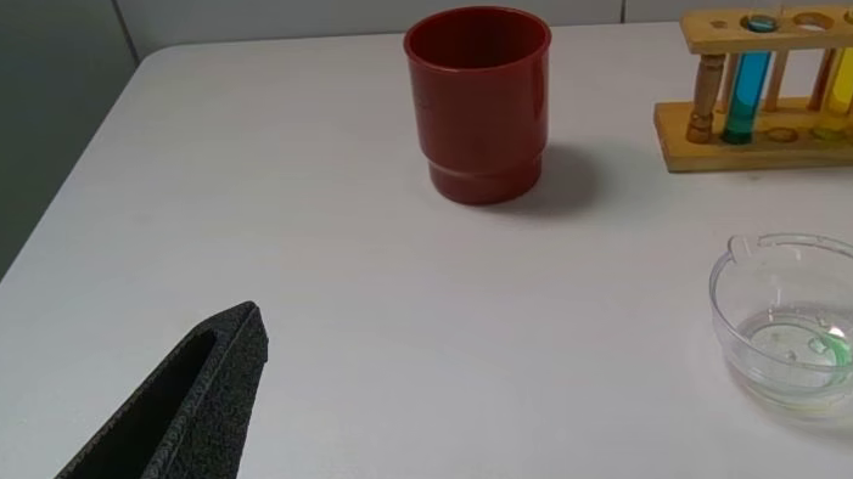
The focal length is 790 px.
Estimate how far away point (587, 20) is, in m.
0.64
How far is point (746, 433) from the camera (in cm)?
34.8
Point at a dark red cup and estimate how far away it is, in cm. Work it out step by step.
Location: (478, 45)
Edges: (477, 6), (477, 203)
Span in pixels = 203 - 6 = 197 px
Actual span: about 11.5 cm
Depth = focal length * actual span / span in pixels = 790 * 11.5 / 197 = 46.1 cm
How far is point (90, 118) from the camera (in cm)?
70.6
